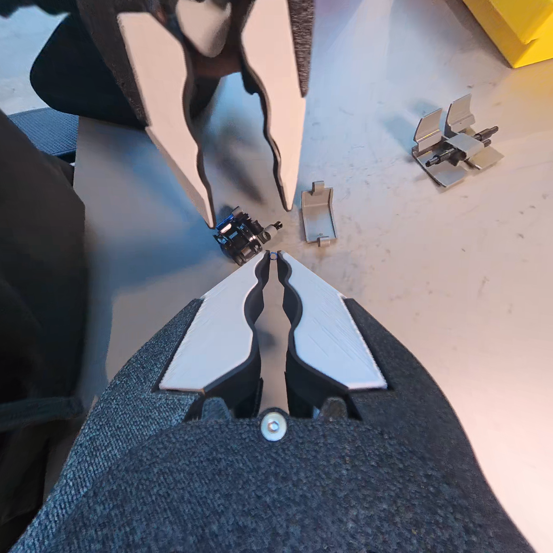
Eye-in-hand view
### From this vantage point, how far off is the yellow box @ x=514, y=30?
7.3 inches

### From this vantage point, how far off is the grey panel-and-axle assembly @ x=454, y=149?
7.0 inches

### From this vantage point, how far off is the surface at x=477, y=267?
6.6 inches

### From this vantage point, how far off is the grey curved panel @ x=318, y=218?
7.2 inches

